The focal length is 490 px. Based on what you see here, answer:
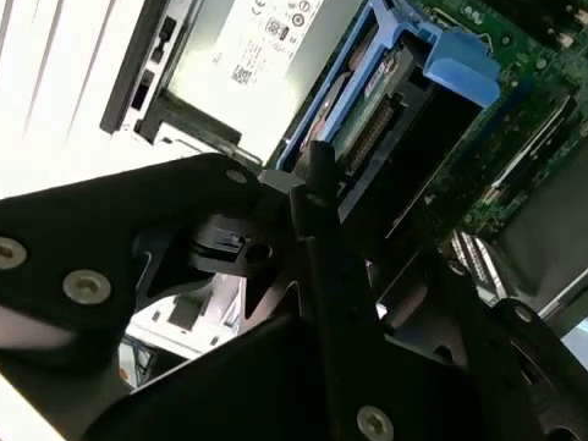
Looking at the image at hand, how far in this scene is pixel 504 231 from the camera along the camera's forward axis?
481 millimetres

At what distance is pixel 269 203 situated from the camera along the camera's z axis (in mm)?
119

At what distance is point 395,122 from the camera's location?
128mm

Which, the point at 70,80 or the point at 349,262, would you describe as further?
the point at 70,80

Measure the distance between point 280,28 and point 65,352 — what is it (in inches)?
9.65

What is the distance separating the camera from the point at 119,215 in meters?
0.086

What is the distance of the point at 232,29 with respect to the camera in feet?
0.915

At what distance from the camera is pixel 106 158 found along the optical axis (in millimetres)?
507

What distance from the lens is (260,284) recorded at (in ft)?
0.375

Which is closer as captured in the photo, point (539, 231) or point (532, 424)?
point (532, 424)

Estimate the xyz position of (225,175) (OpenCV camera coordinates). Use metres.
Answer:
(-0.016, -0.011, 0.115)

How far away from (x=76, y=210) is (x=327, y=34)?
0.739ft

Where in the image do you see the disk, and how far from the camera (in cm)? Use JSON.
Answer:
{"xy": [389, 87], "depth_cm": 13.1}

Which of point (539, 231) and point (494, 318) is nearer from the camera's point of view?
point (494, 318)

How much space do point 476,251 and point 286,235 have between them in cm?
38.6

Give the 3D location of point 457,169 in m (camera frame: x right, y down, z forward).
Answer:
(0.155, -0.049, 0.448)

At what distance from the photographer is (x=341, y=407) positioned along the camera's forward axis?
65 millimetres

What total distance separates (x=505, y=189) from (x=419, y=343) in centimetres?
39.6
